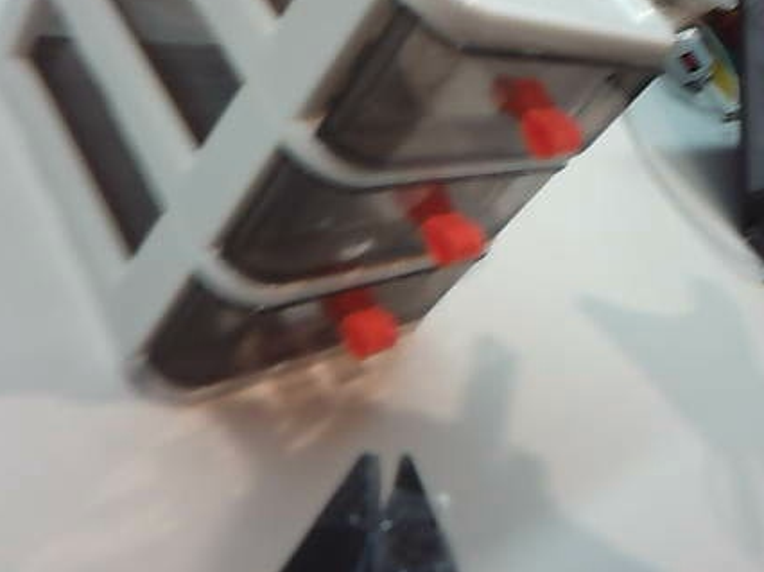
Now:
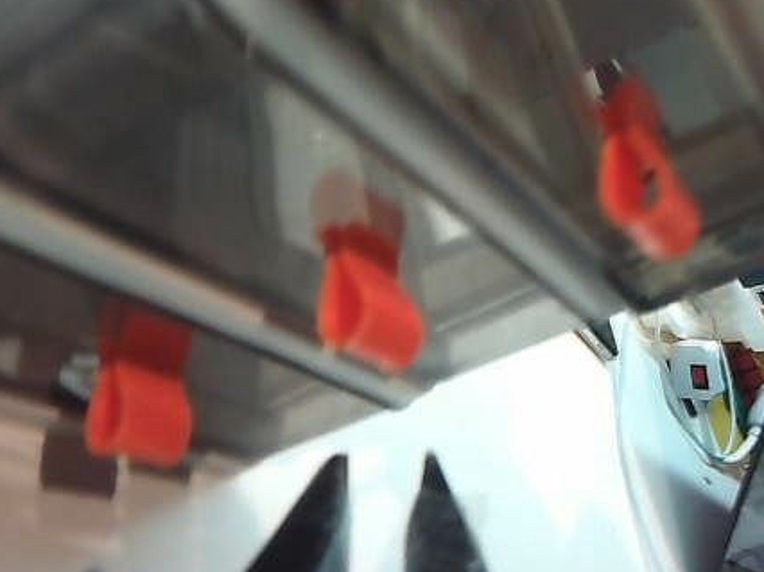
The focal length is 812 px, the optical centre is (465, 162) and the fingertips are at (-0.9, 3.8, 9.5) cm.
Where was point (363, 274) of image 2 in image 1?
[441, 219]
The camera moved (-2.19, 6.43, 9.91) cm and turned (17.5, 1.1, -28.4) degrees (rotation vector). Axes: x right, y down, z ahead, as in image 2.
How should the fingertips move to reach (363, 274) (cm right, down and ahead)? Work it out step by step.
Same point in image 1: (441, 219)
Lens distortion: small
Without the rotation = (441, 219) rotated by (-17.5, -1.1, 28.4) degrees = (334, 447)
Shift in y = 447 - 274 = 173 px
Pixels from centre = 447 - 162 = 285 px
Depth = (focal length × move down - pixels from centre × move ahead) / shift = (812 × 6.43 - 285 × 9.91) / 173 = (5221.16 - 2824.35) / 173 = 2396.81 / 173 = 13.9 cm
Right of the camera = (x - centre x) × depth / focal length = (363 - 465) × 13.9 / 812 = -1.7 cm
Down from the camera = (y - centre y) × depth / focal length = (274 - 162) × 13.9 / 812 = 1.9 cm
Offset = (right, down, depth) - fingertips = (-1.7, 1.9, 13.9) - (-0.9, 3.8, 9.5) = (-0.8, -1.9, 4.4) cm
Between the fingers? no
